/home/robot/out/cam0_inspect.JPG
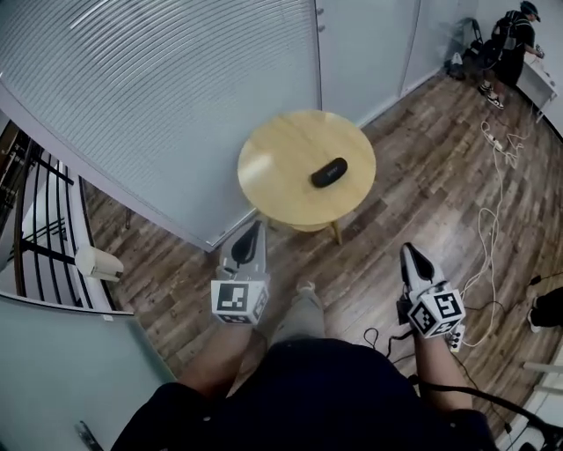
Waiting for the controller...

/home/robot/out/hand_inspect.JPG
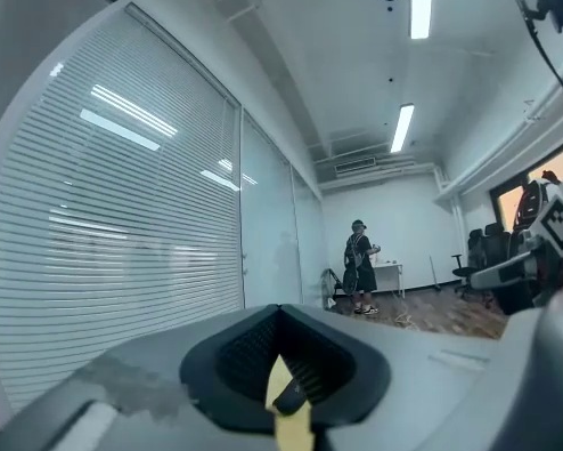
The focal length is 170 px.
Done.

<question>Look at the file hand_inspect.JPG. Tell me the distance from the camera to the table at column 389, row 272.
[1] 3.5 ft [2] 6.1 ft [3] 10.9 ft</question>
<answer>[3] 10.9 ft</answer>
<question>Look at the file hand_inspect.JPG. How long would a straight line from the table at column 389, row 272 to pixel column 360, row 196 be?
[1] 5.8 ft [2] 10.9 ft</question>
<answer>[1] 5.8 ft</answer>
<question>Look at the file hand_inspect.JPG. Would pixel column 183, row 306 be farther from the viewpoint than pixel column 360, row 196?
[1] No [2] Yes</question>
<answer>[1] No</answer>
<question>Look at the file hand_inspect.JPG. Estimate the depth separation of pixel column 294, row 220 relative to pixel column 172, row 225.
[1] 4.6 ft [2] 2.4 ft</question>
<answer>[1] 4.6 ft</answer>
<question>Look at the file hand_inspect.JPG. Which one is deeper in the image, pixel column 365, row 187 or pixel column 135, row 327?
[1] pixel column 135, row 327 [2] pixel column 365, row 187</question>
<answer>[2] pixel column 365, row 187</answer>
